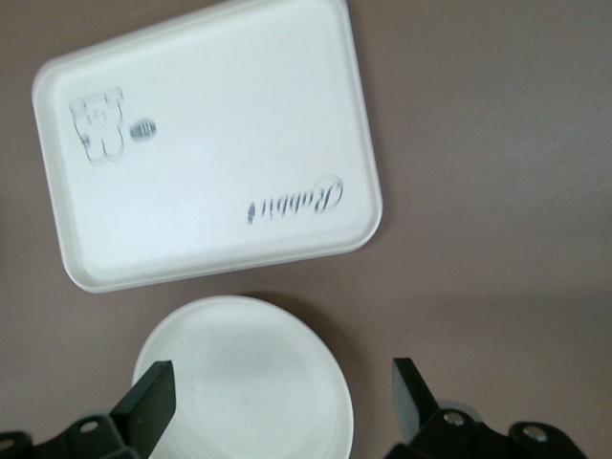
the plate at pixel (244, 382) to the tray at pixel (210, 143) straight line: 21.5 centimeters
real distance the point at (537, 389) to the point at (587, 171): 17.0 centimeters
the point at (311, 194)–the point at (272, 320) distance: 11.1 centimeters
